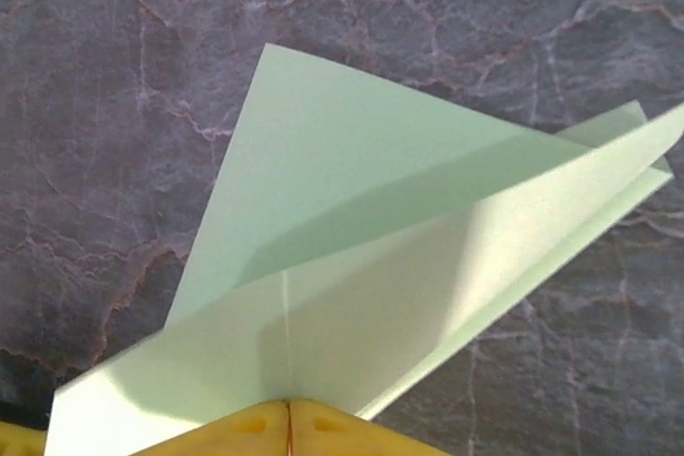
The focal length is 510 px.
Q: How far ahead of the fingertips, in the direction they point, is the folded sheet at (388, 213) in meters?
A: 0.027m
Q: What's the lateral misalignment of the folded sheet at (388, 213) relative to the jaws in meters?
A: 0.020m right
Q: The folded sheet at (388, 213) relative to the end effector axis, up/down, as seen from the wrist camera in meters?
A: 0.031m up
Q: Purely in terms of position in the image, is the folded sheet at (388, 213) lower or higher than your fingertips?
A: higher
